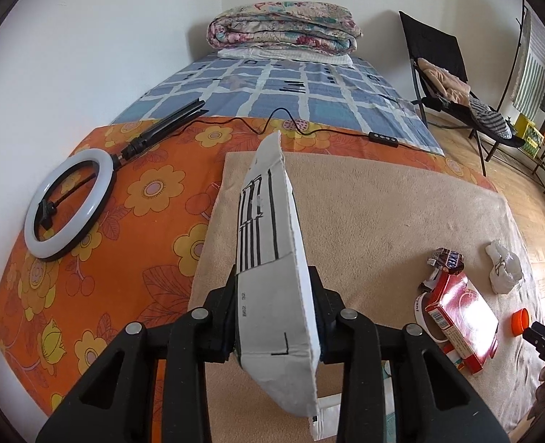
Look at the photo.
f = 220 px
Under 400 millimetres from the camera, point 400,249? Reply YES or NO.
YES
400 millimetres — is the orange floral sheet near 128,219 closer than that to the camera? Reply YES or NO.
YES
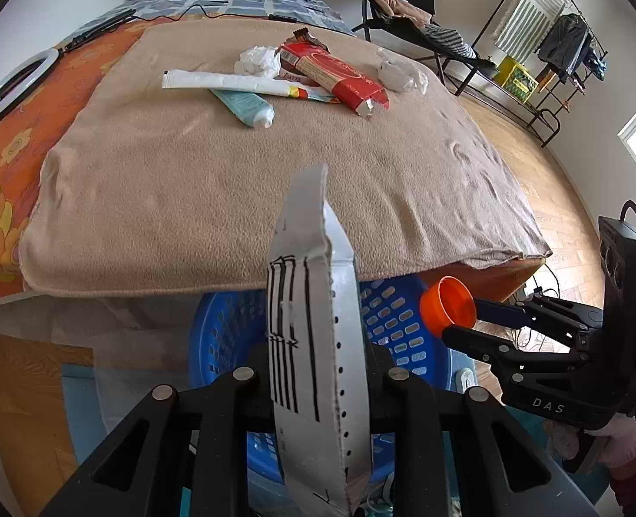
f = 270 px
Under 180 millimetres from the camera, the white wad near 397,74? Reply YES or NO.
NO
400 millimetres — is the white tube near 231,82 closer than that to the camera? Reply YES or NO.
YES
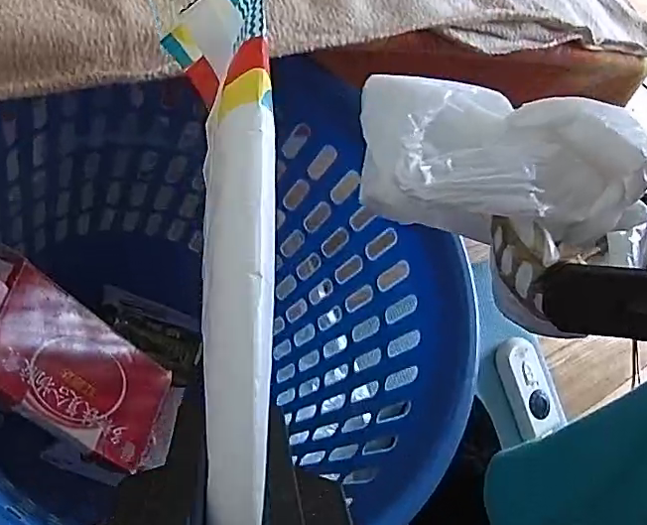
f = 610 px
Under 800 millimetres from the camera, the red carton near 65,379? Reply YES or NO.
YES
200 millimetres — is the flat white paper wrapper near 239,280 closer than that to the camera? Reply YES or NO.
YES
